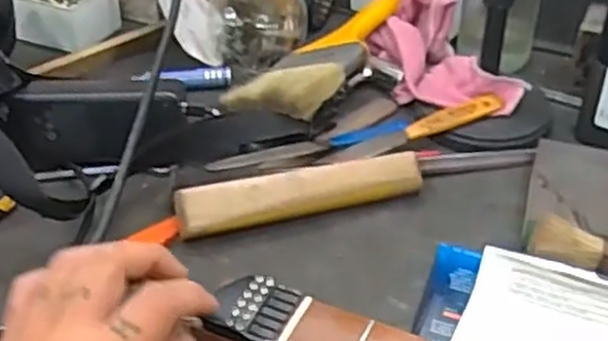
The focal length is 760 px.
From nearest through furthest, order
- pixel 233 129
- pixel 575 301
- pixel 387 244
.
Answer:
pixel 575 301 < pixel 387 244 < pixel 233 129

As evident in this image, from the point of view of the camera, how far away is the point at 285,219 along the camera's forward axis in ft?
1.79

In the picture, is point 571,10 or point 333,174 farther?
point 571,10

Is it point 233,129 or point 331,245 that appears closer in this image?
point 331,245

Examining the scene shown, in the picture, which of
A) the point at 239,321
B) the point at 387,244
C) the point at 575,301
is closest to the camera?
the point at 239,321

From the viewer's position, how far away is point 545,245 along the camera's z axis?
1.601 feet

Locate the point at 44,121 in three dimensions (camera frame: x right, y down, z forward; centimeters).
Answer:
(-19.6, -3.7, 56.8)

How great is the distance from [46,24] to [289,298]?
0.45 m

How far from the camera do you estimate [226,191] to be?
1.708 ft

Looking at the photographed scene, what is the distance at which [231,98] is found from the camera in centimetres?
64.8

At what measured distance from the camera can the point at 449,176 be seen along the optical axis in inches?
23.33

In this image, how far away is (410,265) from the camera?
51.2 centimetres

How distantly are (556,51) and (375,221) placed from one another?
0.945 ft

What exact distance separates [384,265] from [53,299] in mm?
230

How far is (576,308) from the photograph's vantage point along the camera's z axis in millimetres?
450

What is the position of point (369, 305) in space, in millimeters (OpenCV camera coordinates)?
(41, 86, 484)

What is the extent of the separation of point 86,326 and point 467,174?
13.44 inches

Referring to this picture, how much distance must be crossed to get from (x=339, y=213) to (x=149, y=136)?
0.15 metres

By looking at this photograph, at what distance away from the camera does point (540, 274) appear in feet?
1.53

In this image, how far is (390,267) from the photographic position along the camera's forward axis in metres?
0.51

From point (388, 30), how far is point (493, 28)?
12.5 centimetres

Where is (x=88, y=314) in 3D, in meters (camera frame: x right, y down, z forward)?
(-0.102, 0.069, 0.358)

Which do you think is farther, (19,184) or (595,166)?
(595,166)
